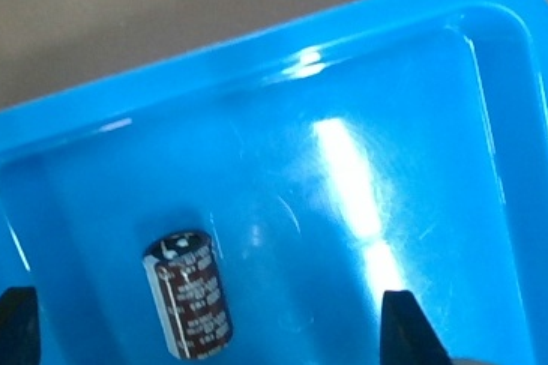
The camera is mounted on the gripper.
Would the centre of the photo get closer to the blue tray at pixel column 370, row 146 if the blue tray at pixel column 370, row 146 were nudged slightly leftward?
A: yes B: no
A
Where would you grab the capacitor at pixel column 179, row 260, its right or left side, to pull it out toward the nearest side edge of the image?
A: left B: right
A
